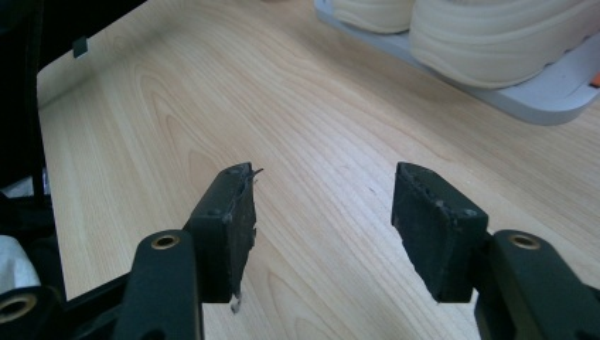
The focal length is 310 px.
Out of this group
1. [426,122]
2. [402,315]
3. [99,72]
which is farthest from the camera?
[99,72]

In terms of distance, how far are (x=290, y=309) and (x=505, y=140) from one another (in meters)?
0.16

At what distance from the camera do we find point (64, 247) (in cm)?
24.0

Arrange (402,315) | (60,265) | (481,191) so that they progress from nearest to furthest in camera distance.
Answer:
1. (402,315)
2. (481,191)
3. (60,265)

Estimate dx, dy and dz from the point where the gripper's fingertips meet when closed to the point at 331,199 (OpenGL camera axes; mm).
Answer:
(12, -10, -84)

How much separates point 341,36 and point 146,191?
216 millimetres

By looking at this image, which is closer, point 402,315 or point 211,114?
point 402,315

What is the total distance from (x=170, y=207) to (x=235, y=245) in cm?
17.2

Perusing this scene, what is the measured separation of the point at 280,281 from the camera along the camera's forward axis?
17.9 centimetres

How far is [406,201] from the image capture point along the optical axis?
0.10m

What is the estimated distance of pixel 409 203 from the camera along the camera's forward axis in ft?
0.31

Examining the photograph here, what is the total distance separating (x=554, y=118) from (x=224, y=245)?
7.98 inches

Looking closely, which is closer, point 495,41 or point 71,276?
point 495,41

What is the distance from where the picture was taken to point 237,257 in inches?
3.11

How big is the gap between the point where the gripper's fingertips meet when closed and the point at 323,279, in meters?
0.08

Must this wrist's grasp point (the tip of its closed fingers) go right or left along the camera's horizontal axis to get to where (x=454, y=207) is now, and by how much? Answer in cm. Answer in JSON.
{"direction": "right", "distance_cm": 2.9}

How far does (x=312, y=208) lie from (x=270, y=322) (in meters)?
0.07

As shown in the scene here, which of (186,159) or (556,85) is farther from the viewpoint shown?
(186,159)

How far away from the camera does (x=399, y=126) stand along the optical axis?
211mm

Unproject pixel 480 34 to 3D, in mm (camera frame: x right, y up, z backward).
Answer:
(99, 74, -166)

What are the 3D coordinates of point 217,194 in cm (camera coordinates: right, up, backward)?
(-2.2, -0.6, -8.2)

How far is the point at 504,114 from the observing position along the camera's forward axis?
0.637 feet

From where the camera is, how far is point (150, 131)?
284mm

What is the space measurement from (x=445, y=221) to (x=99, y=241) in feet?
0.82

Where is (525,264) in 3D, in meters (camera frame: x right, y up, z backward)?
(0.045, -0.018, -0.060)

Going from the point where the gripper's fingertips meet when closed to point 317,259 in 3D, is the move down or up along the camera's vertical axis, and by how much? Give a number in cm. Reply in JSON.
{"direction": "down", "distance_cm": 4.4}

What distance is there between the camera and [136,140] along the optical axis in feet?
0.93
